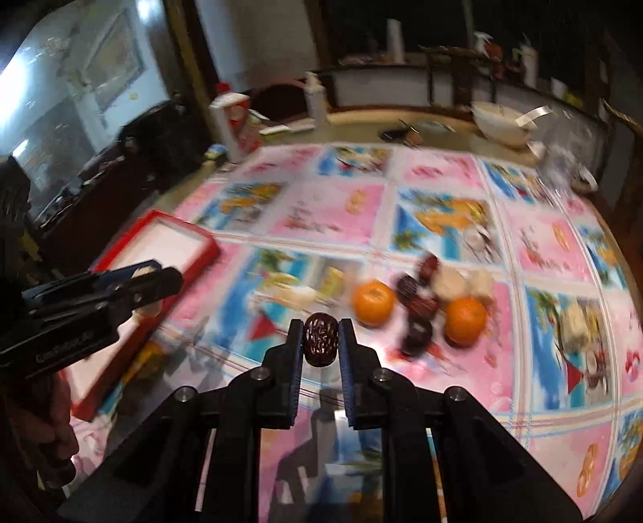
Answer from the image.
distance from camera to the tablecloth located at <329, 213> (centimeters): 30.4
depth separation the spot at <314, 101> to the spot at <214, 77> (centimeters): 68.5
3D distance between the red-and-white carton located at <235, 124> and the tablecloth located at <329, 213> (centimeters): 30.5
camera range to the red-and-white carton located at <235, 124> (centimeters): 41.8
